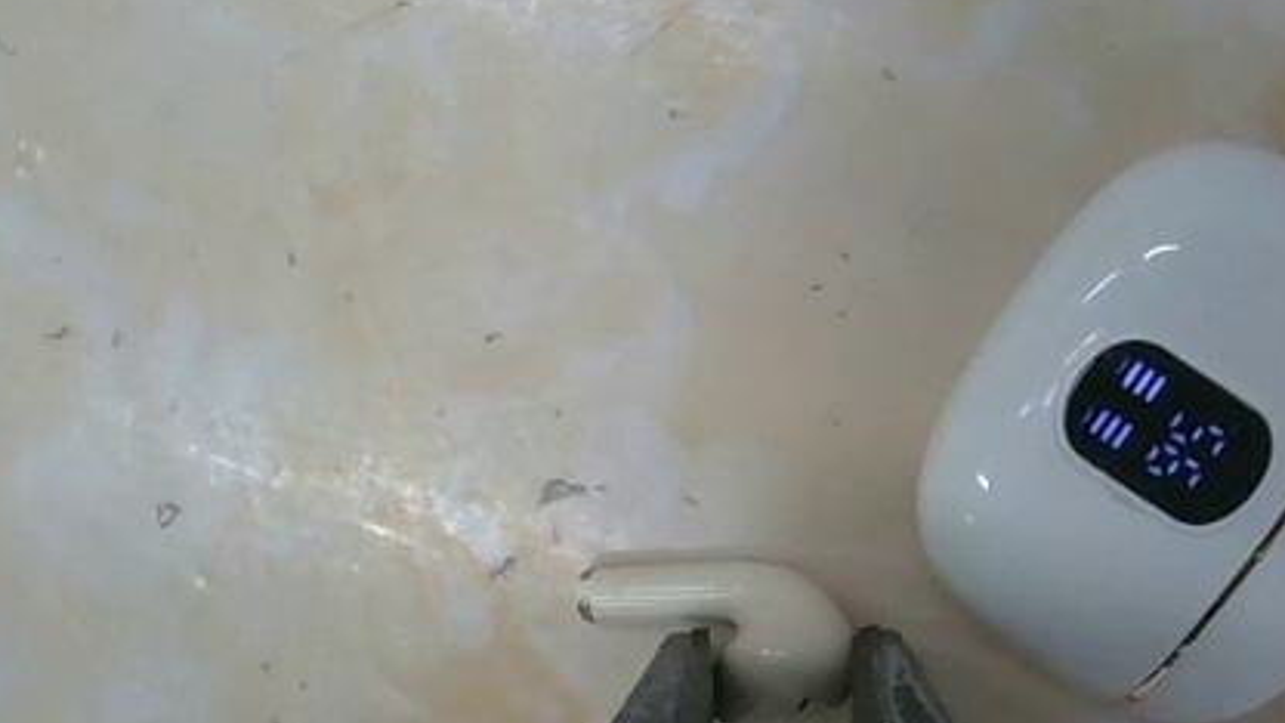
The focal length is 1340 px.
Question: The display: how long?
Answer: Around 18 millimeters long.

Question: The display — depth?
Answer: The display sits about 120 millimeters away.

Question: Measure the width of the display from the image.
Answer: Probably around 12 millimeters.

